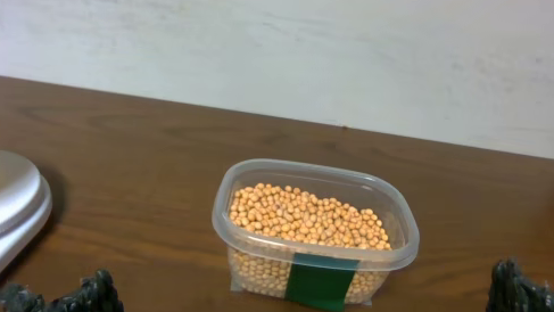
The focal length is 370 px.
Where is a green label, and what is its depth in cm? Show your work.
Position in the image: (320, 276)
Edges: (290, 272), (348, 287)
Apparent span = √((348 - 290)² + (287 - 272)²) = 60 px
Real span ≈ 4.5 cm
Depth = focal length · real span / apparent span = 370 · 4.5 / 60 = 27.8 cm
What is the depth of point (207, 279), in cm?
30.4
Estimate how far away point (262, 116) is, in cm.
60.1
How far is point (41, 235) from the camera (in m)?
0.317
